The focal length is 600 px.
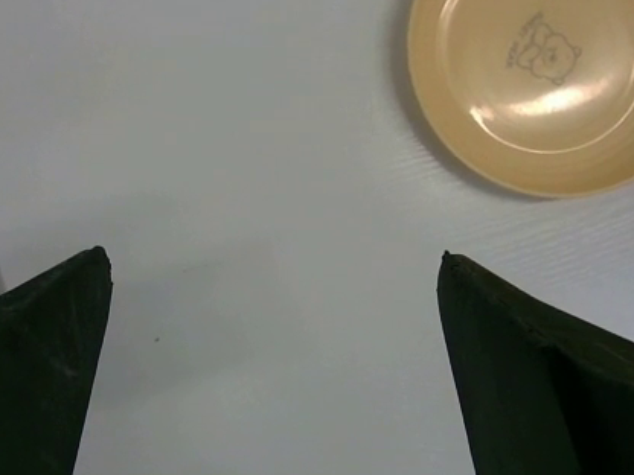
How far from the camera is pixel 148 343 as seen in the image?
418 mm

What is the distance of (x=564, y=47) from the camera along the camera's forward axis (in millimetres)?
394

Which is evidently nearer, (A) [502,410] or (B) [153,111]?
(A) [502,410]

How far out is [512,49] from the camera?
394 millimetres

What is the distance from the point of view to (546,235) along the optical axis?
41.0 centimetres

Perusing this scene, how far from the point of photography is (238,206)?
408 millimetres

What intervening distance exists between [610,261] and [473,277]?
1.090 ft

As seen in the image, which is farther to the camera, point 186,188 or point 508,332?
point 186,188

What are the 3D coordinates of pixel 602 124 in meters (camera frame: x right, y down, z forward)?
(0.191, -0.076, 0.398)

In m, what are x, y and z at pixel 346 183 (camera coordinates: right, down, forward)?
(0.020, -0.037, 0.406)

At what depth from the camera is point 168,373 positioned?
0.421 m

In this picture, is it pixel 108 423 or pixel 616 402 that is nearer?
pixel 616 402

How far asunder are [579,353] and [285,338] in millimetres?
342

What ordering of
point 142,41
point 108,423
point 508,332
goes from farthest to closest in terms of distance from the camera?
point 108,423 → point 142,41 → point 508,332

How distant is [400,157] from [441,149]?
1.12 inches

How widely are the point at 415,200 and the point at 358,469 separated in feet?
0.628

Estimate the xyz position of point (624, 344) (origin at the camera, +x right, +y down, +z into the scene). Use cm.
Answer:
(4.6, 1.6, 9.1)

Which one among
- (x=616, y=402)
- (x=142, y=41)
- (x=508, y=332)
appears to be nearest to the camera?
(x=616, y=402)

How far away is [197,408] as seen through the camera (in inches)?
16.66

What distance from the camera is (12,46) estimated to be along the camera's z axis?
398 mm

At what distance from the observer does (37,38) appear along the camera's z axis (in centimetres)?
39.8

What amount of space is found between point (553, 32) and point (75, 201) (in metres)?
0.346

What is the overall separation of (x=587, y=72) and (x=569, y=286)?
14.6cm
